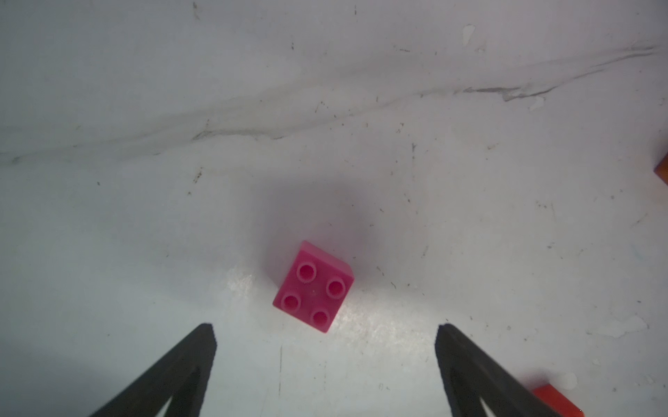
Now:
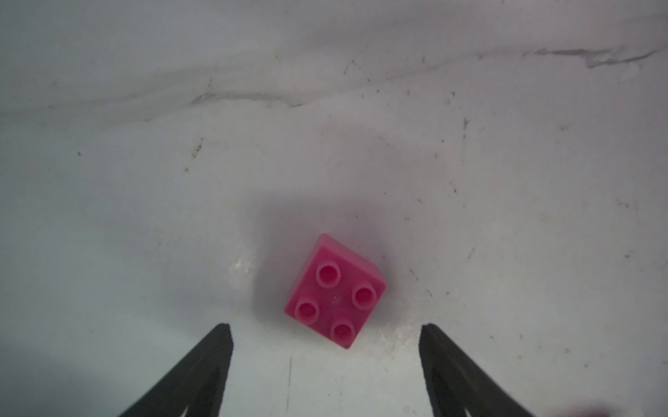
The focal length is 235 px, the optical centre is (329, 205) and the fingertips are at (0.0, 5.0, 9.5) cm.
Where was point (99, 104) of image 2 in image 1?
[115, 142]
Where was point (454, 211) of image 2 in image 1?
[409, 217]
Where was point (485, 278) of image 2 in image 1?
[438, 271]
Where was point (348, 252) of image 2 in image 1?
[324, 254]
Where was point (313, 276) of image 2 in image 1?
[294, 274]
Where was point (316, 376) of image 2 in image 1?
[303, 361]
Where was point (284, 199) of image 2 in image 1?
[271, 213]
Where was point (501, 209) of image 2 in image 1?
[447, 214]
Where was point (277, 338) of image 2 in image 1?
[269, 330]
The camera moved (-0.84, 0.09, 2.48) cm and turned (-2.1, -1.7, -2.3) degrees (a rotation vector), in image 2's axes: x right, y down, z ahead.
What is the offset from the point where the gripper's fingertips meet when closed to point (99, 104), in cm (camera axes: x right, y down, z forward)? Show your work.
Same point in image 1: (115, 142)
Lens distortion: small
With the camera's turn undone = (115, 142) rotated by (2.1, 1.7, 2.3) degrees = (128, 126)
Shift in x = 128 - 99 = 29 px
Pixels from centre = 128 - 329 = -201 px
Depth = (focal length * move right - pixels from centre * move ahead) / shift = (235 * (-0.84) - (-201) * 2.48) / 29 = (-197.4 - (-498.48)) / 29 = 301.08 / 29 = 10.4 cm
Right of the camera ≈ -10.2 cm
Down from the camera ≈ -4.2 cm
Offset = (right, down, depth) - fingertips = (-10.2, -4.2, 10.4) - (0.0, 5.0, 9.5) = (-10.2, -9.2, 0.9) cm
Between the fingers? no
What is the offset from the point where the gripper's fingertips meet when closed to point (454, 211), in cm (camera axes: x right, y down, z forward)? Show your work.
Same point in image 1: (409, 217)
Lens distortion: small
With the camera's turn undone = (409, 217) rotated by (2.1, 1.7, 2.3) degrees = (416, 212)
Shift in x = 416 - 454 = -38 px
Pixels from centre = 416 - 329 = 87 px
Depth = (focal length * move right - pixels from centre * move ahead) / shift = (235 * (-0.84) - 87 * 2.48) / (-38) = (-197.4 - 215.76) / (-38) = -413.16 / (-38) = 10.9 cm
Right of the camera = (x - centre x) * depth / focal length = (454 - 329) * 10.9 / 235 = 5.8 cm
Down from the camera = (y - centre y) * depth / focal length = (211 - 205) * 10.9 / 235 = 0.3 cm
Offset = (right, down, depth) - fingertips = (5.8, 0.3, 10.9) - (0.0, 5.0, 9.5) = (5.8, -4.7, 1.4) cm
Between the fingers? no
